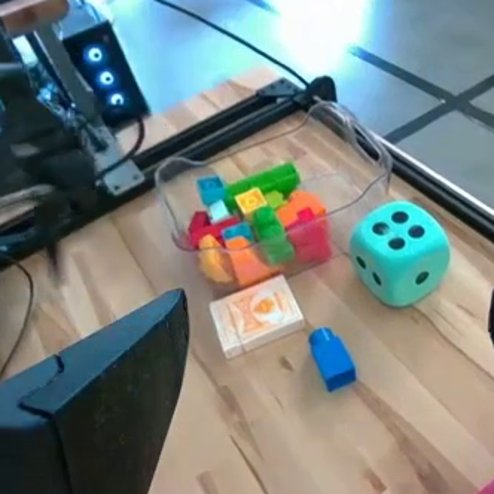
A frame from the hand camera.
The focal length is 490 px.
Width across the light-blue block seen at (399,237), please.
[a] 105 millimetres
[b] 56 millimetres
a
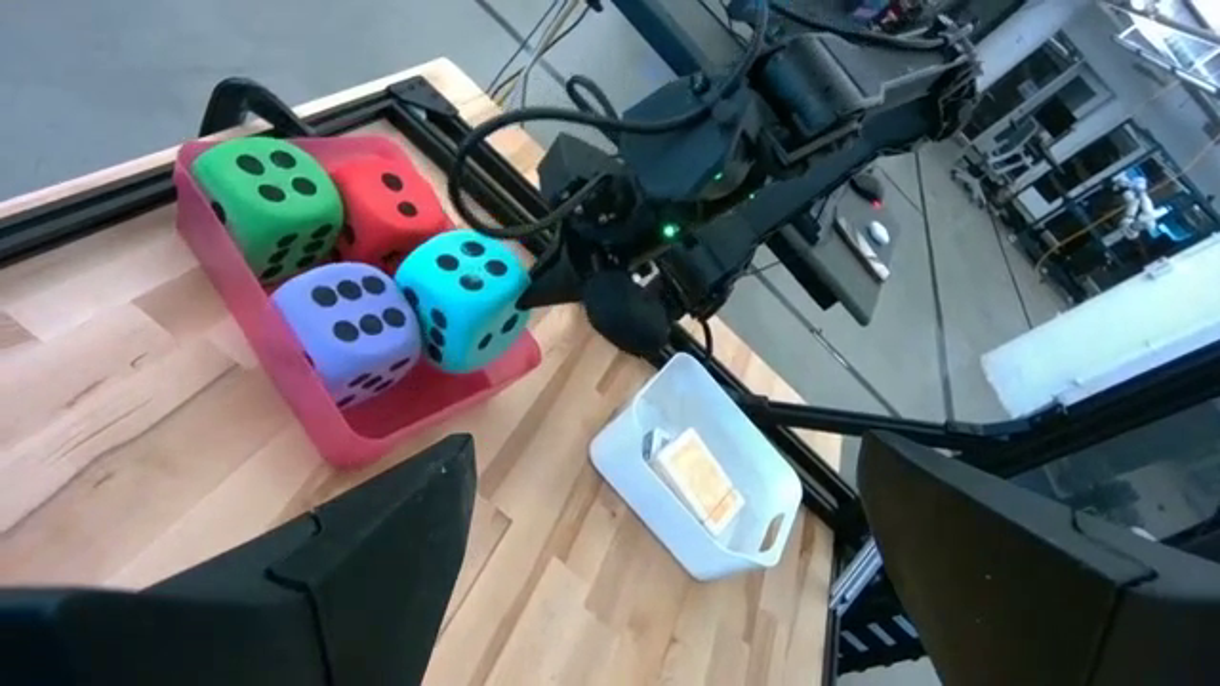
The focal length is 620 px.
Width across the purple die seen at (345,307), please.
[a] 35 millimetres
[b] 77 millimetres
b
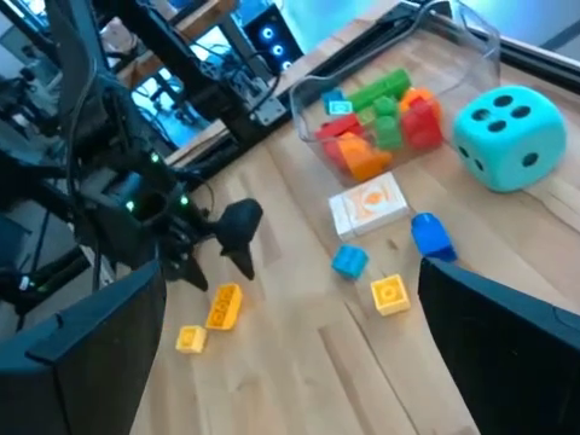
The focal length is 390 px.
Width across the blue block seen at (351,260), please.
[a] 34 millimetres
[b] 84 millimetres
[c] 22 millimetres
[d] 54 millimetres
a
